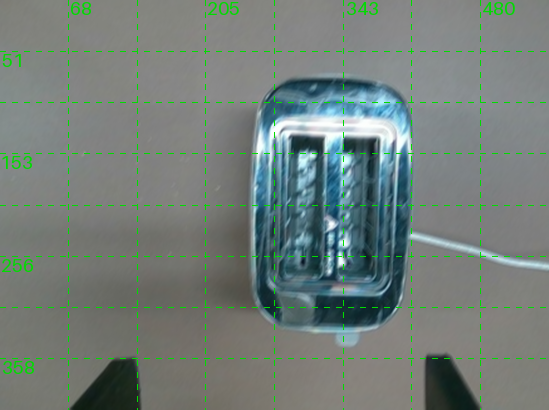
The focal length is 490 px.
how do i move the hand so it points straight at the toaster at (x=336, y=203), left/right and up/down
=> 3.5 cm right / 0.9 cm up.
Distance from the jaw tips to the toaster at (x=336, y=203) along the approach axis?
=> 31.5 cm.
